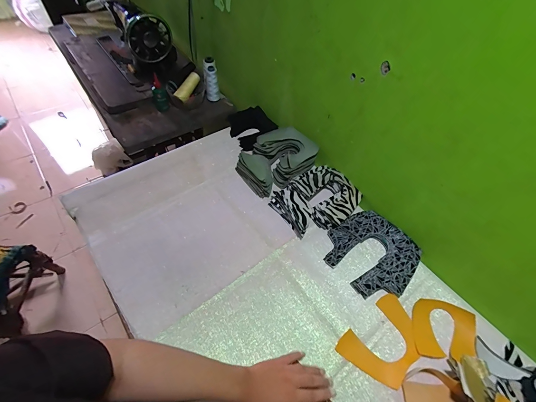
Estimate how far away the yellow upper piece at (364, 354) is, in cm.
54.4
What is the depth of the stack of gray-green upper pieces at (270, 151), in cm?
77.0
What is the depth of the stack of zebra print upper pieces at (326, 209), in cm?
70.7
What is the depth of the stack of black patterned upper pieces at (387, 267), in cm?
64.0
